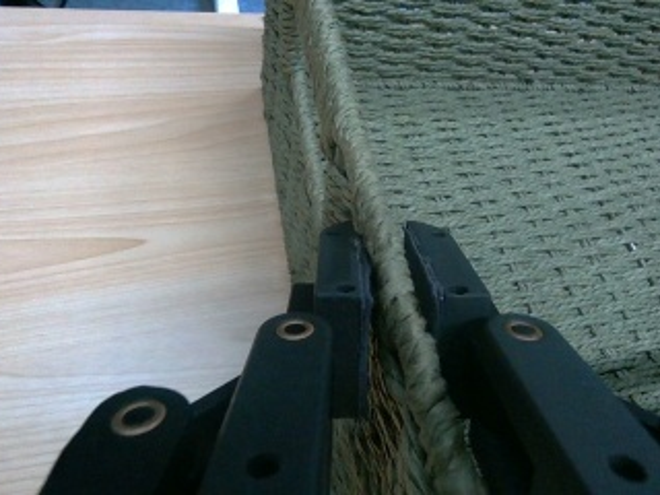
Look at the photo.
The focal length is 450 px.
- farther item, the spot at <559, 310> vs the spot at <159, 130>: the spot at <159, 130>
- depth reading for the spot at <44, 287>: 19.1 centimeters
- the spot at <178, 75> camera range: 28.0 centimeters
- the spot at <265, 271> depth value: 21.0 centimeters
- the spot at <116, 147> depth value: 24.0 centimeters
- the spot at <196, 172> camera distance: 23.8 centimeters
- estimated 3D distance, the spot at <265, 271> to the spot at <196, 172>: 7.1 centimeters
